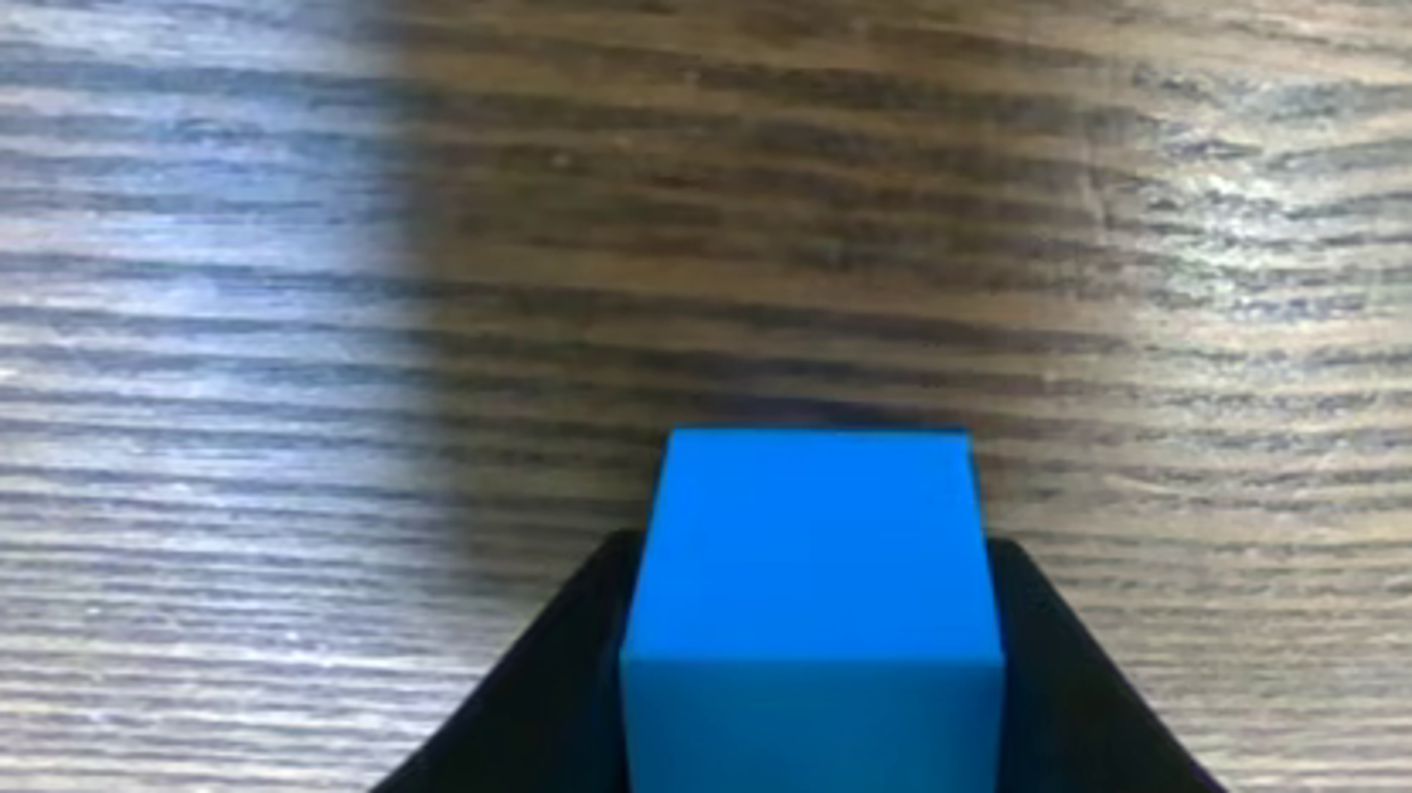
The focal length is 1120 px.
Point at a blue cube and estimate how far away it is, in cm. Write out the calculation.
Location: (814, 665)
Edges: (627, 643), (998, 643)
Apparent span = 998 − 627 = 371 px
True span ≈ 2.5 cm
Depth = focal length × true span ÷ apparent span = 1120 × 2.5 ÷ 371 = 7.5 cm
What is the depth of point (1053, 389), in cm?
9.4
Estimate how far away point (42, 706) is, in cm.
11.2
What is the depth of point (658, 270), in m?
0.090
